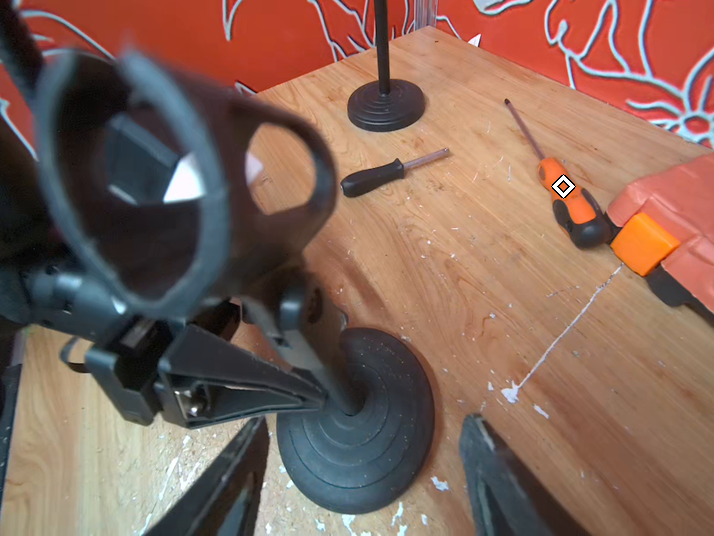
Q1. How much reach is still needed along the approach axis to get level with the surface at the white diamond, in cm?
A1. About 23 cm.

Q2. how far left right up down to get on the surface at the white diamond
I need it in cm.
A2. 19 cm to the right / 2 cm up.

